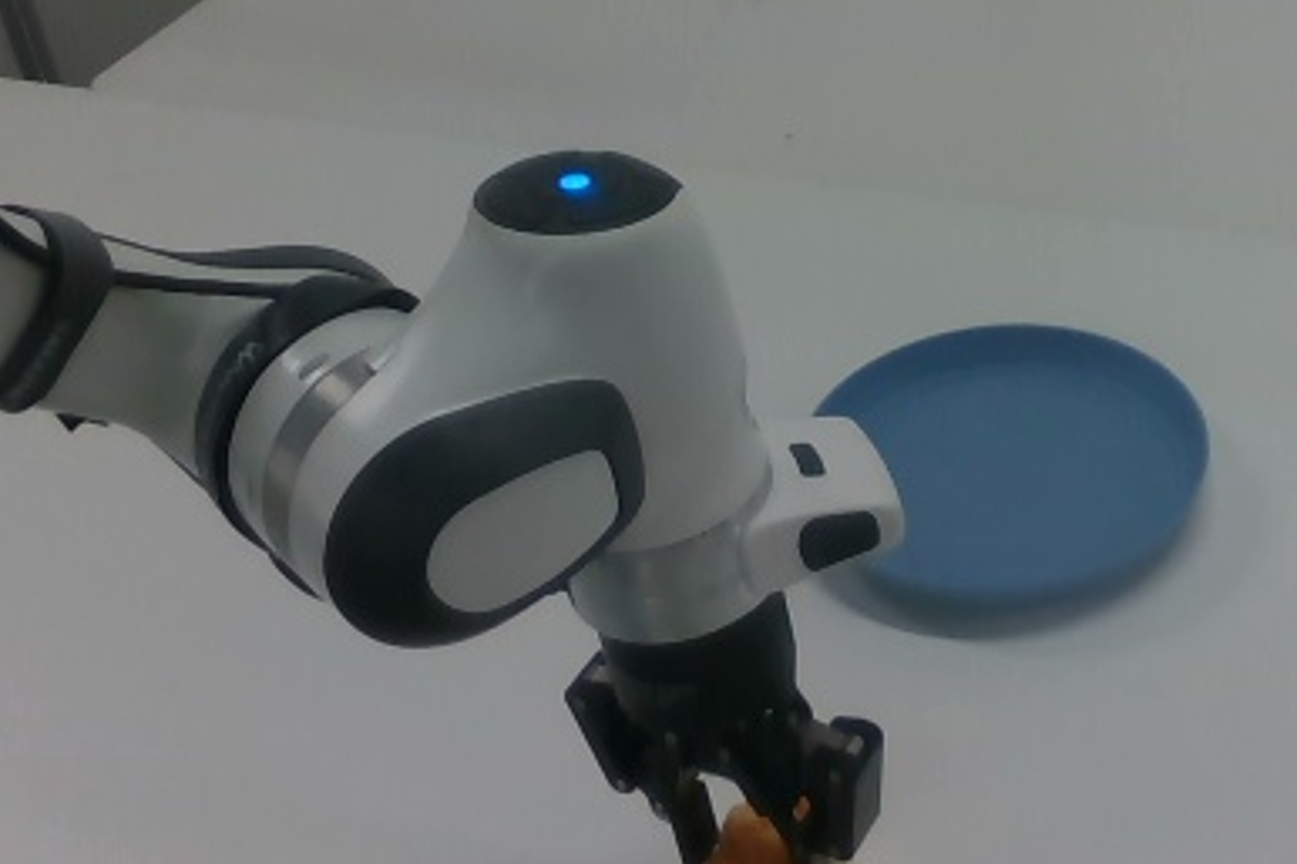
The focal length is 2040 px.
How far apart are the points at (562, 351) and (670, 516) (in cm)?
8.6
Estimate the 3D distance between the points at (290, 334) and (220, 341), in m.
0.030
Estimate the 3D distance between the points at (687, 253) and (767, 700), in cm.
20.2
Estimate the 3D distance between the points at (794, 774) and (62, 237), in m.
0.365
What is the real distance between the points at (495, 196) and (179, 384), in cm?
13.3
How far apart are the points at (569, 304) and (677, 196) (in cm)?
5.5
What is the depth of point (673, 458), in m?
0.709
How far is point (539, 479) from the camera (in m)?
0.653
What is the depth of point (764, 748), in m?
0.807
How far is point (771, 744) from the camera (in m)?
0.804
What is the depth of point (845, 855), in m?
0.821
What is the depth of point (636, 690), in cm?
78.1
